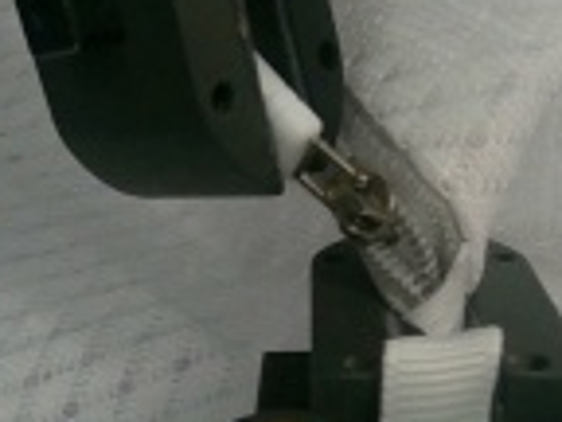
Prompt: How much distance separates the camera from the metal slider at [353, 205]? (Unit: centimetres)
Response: Around 8.1cm.

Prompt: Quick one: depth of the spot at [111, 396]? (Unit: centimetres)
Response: Looks like 13.5cm.

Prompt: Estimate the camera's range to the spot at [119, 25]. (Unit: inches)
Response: I'd say 3.1in.

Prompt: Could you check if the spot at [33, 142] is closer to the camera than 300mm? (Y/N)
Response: Y

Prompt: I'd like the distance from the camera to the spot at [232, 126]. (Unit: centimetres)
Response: Roughly 8.2cm.

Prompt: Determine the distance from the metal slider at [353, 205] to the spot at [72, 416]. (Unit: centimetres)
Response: About 7.3cm.

